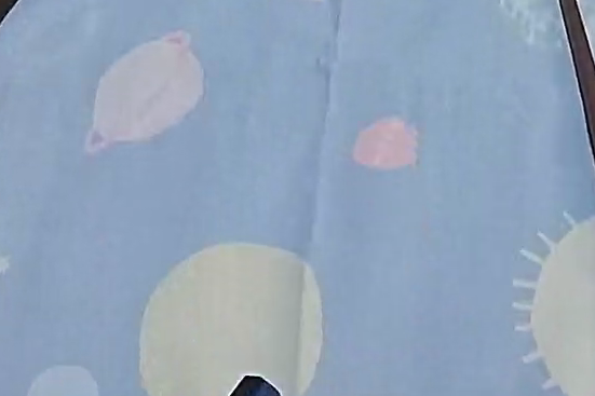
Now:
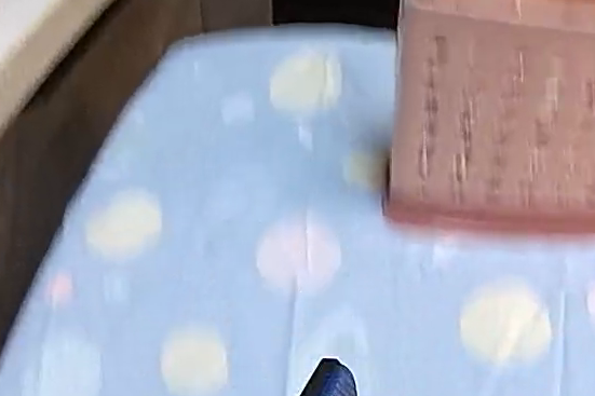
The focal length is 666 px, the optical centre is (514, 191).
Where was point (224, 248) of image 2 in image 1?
out of view
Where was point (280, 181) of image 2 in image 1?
out of view
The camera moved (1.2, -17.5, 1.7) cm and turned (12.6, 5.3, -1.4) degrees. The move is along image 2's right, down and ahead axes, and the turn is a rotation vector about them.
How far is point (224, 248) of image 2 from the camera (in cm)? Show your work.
In image 1: out of view, so can't triangulate
Depth ≈ 33.4 cm
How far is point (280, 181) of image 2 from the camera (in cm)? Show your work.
In image 1: out of view, so can't triangulate
Depth ≈ 37.9 cm
